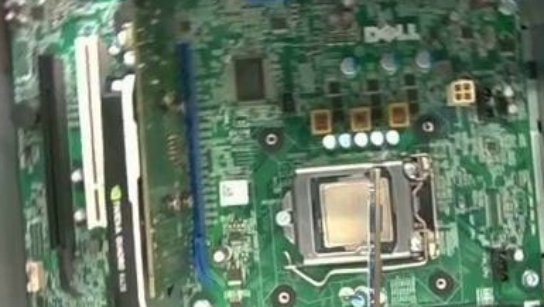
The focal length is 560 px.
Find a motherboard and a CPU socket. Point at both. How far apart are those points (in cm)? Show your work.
Motherboard: at (205, 118), depth ≈ 26.6 cm
CPU socket: at (328, 203), depth ≈ 26.1 cm
Difference in the image plane ≈ 7.1 cm
Depth difference = 26.6 - 26.1 = 0.5 cm
Straight-line distance = √(difference in the image plane² + depth difference²) = √(7.1² + 0.5²) = 7.1 cm
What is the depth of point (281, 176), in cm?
26.7
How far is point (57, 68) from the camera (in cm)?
25.7
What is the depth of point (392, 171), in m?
0.26
